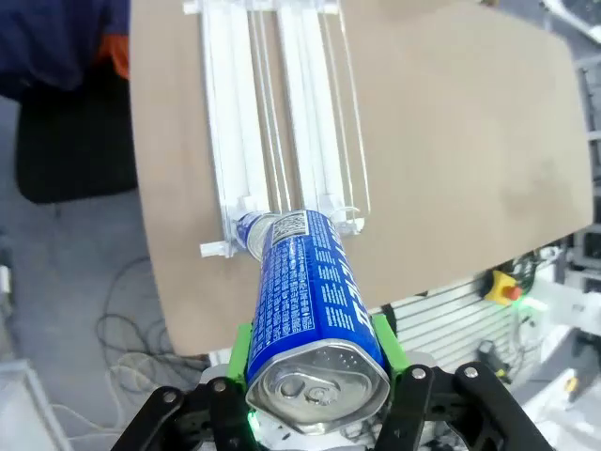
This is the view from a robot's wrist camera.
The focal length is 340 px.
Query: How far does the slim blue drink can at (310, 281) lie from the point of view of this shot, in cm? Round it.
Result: Approx. 14 centimetres.
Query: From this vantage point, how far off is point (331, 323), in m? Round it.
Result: Approx. 0.11 metres.
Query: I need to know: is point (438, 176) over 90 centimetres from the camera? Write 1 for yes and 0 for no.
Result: 0
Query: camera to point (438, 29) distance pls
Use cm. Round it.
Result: Approx. 55 centimetres.
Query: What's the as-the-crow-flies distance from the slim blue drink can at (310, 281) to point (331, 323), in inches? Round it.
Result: Approx. 1 inch.
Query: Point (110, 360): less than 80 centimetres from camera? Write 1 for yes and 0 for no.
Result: 0
